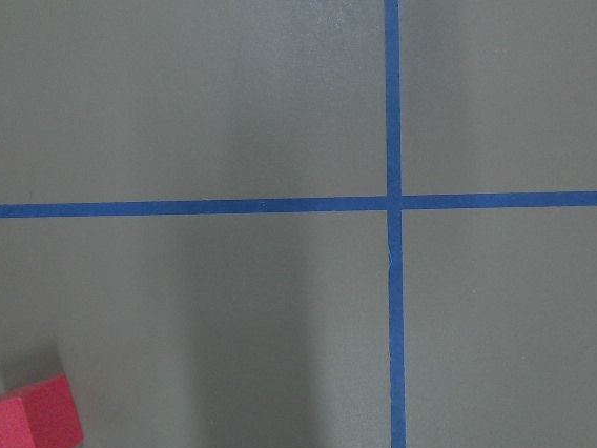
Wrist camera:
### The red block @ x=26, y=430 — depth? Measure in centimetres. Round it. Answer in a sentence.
The distance between the lens and the red block @ x=26, y=430 is 32 centimetres.

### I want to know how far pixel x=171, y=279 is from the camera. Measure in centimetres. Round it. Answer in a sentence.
The range from the camera to pixel x=171, y=279 is 36 centimetres.

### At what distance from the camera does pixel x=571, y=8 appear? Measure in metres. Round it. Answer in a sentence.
From the viewpoint of this photo, pixel x=571, y=8 is 0.33 metres away.

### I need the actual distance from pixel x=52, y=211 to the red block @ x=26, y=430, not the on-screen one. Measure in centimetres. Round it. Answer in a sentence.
Measured in 3D, the distance from pixel x=52, y=211 to the red block @ x=26, y=430 is 15 centimetres.

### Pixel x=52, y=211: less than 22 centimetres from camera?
Nope.

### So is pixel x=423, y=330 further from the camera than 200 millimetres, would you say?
Yep.

